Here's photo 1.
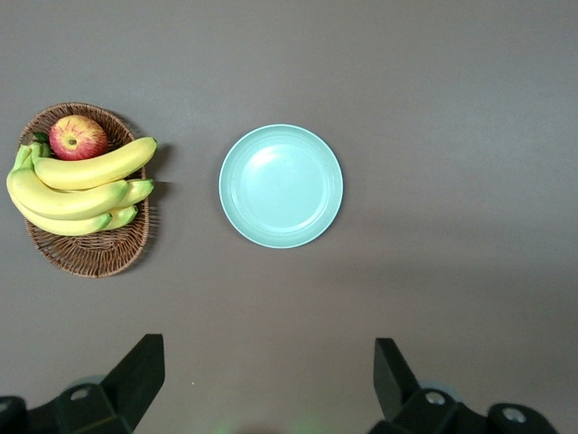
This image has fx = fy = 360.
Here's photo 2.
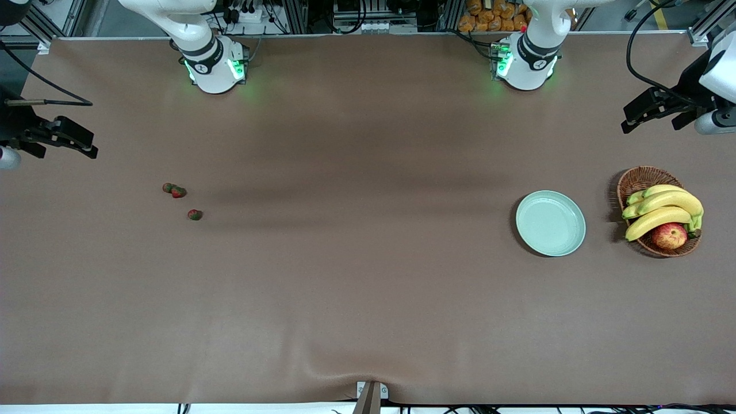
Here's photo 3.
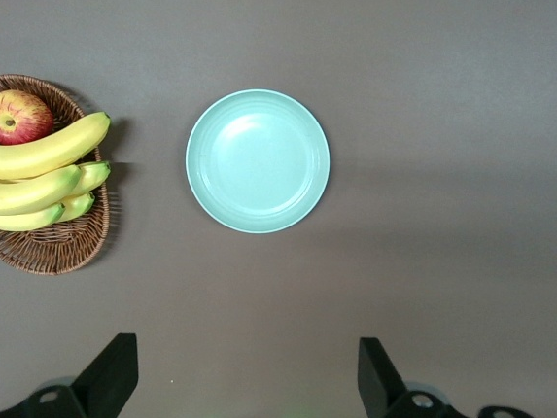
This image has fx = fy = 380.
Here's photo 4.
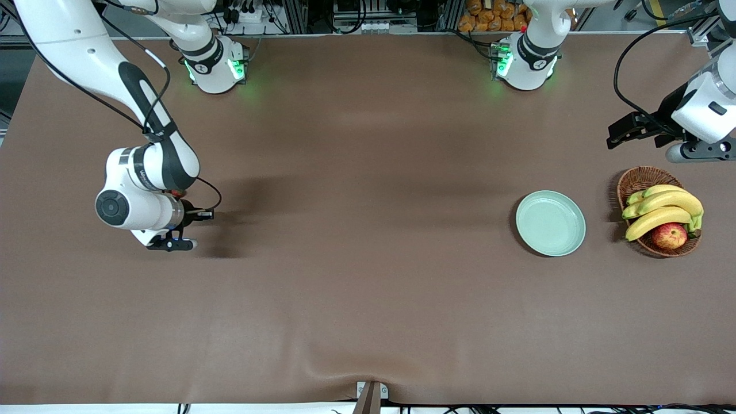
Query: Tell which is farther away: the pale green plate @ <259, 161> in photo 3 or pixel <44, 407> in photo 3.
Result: pale green plate @ <259, 161> in photo 3
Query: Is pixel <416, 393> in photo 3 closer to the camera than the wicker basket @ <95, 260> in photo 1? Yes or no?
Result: Yes.
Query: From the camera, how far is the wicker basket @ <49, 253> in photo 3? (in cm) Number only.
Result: 55.7
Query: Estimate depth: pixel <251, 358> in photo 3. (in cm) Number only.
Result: 61.7
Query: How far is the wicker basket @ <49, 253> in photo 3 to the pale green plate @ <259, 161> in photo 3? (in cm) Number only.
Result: 34.5
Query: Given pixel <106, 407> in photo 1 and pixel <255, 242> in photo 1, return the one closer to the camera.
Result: pixel <106, 407> in photo 1
